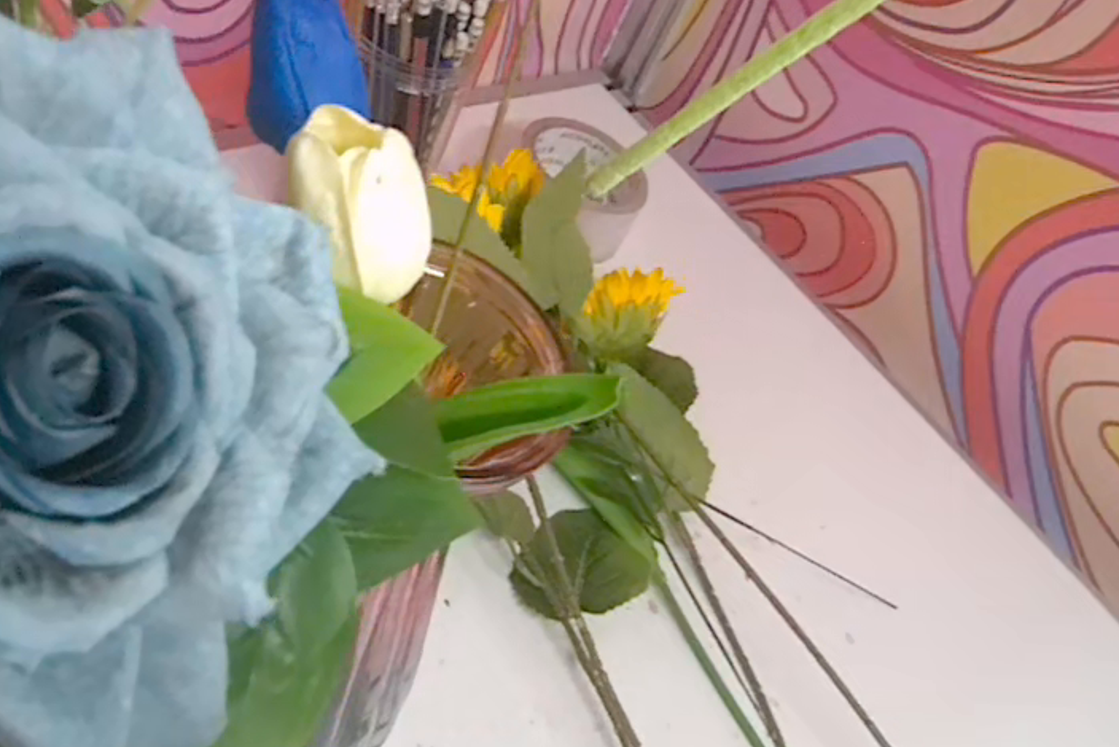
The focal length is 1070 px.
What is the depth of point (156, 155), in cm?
14.1
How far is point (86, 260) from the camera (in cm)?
12.4
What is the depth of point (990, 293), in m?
0.788
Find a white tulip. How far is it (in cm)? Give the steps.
Pixel: (357, 183)
Edges: (315, 112), (416, 283)
Span in pixels = sqrt((416 - 315)^2 + (283 - 112)^2) = 199 px
Real span ≈ 4.1 cm
Distance from the camera = focal length * real span / span in pixels = 1070 * 4.1 / 199 = 22.0 cm
